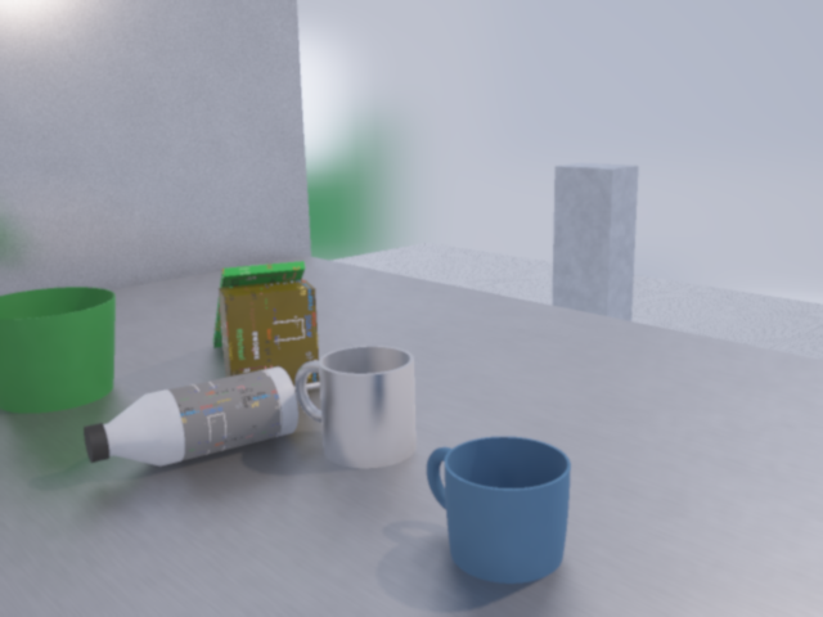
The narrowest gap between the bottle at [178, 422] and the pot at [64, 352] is 149 mm.
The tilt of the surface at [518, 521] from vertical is 2°.
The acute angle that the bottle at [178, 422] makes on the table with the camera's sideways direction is 33°.
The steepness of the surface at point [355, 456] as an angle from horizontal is 90°.
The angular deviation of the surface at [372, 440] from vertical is 0°.
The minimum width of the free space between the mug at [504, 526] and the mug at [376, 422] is 90 mm.
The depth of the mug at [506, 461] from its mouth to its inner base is 62 mm.
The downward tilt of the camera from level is 14°.
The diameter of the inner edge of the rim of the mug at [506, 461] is 77 mm.
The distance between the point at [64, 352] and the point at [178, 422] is 207 mm.
